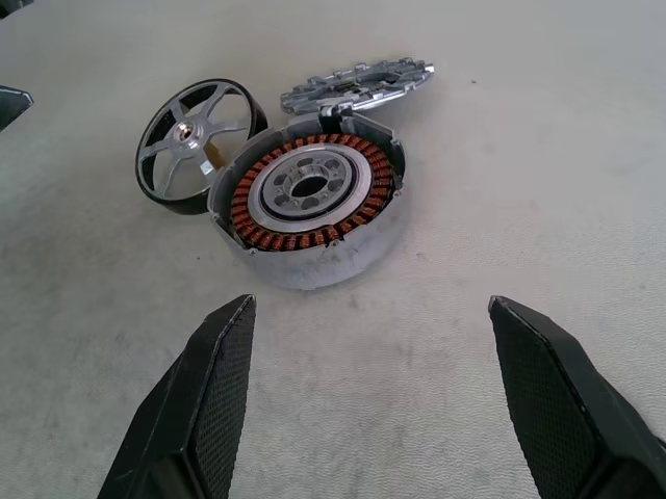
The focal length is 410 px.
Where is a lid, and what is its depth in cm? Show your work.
Pixel: (361, 87)
Endpoints: (281, 102), (433, 73)
Apparent size = sqrt((433 - 281)^2 + (102 - 73)^2) = 155 px
Real size ≈ 9.1 cm
Distance = focal length * real size / apparent size = 410 * 9.1 / 155 = 24.1 cm
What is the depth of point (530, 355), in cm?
8.2
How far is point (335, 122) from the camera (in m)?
0.225
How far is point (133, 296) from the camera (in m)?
0.220
